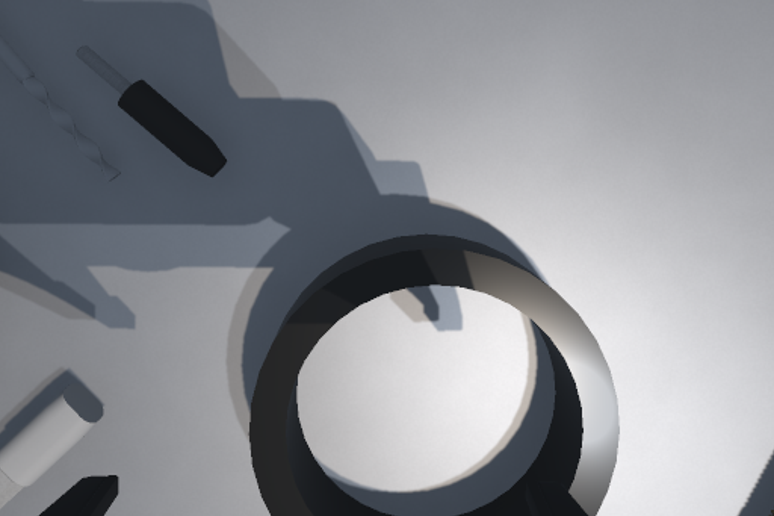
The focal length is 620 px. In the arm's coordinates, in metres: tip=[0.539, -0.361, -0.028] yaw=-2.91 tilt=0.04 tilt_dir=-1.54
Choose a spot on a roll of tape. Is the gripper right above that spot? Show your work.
Roll of tape: pixel (413, 264)
Spot straight below the gripper: (335, 389)
Gap right in the picture: about 0.021 m
Gap up in the picture: about 0.041 m
Picture right, in the arm's axes = (cos(yaw), sin(yaw)) = (cos(-2.91), sin(-2.91)) = (-0.973, -0.230)
Picture up, in the arm's axes = (-sin(yaw), cos(yaw)) = (0.230, -0.973)
Move = gap right * picture right + gap up * picture up = 0.021 * (-0.973, -0.230) + 0.041 * (0.230, -0.973) = (-0.011, -0.045) m
Target = tip + move = (0.539, -0.361) + (-0.011, -0.045) = (0.528, -0.406) m
Distance to move = sqrt((-0.011)^2 + (-0.045)^2) = 0.046 m
Lined up (within 0.02 m)? 0.046 >= 0.02, so no
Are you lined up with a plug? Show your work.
Plug: pixel (32, 450)
Spot straight below the gripper: (335, 389)
Gap right in the picture: about -0.082 m
Gap up in the picture: about -0.012 m
Picture right, in the arm's axes = (cos(yaw), sin(yaw)) = (cos(-2.91), sin(-2.91)) = (-0.973, -0.230)
Picture up, in the arm's axes = (-sin(yaw), cos(yaw)) = (0.230, -0.973)
Move = gap right * picture right + gap up * picture up = -0.082 * (-0.973, -0.230) + (-0.012) * (0.230, -0.973) = (0.077, 0.031) m
Target = tip + move = (0.539, -0.361) + (0.077, 0.031) = (0.616, -0.330) m
Distance to move = sqrt(0.077^2 + 0.031^2) = 0.083 m
Lined up (within 0.02 m)? 0.083 >= 0.02, so no
